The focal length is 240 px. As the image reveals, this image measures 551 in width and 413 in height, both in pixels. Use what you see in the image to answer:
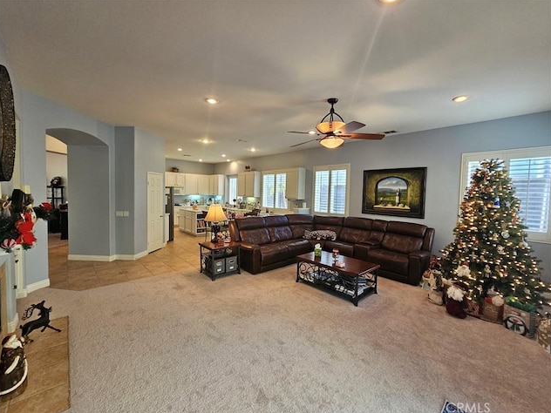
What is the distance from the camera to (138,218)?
5.32 meters

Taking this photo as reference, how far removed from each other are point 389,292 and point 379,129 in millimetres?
3135

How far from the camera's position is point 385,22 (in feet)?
6.10

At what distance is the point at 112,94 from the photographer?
10.9 ft

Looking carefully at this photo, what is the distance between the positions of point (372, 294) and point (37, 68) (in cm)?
519

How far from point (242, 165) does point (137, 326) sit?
24.3 feet

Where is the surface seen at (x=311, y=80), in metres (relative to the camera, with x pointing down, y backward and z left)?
(-1.48, -2.80, -0.42)

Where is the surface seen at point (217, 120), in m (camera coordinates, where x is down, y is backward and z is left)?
(-1.59, -4.42, 1.08)

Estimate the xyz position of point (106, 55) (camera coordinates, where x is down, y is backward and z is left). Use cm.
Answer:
(-150, -236, 167)

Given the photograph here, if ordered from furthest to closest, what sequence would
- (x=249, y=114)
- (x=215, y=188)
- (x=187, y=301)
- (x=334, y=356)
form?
1. (x=215, y=188)
2. (x=249, y=114)
3. (x=187, y=301)
4. (x=334, y=356)

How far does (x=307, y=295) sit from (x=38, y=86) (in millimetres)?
4671

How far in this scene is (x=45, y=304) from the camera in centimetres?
320

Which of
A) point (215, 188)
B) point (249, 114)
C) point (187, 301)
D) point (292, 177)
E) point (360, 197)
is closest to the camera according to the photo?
point (187, 301)

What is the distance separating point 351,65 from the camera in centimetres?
247

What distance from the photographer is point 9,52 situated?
235 cm

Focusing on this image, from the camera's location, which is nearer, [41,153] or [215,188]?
[41,153]

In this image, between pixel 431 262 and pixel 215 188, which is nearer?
pixel 431 262

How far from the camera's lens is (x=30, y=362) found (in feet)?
6.86

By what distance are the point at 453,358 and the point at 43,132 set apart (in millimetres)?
5962

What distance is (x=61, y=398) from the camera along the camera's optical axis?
1.75 metres

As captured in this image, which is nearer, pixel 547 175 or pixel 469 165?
pixel 547 175

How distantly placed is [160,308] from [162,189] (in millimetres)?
3805

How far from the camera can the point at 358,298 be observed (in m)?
3.45
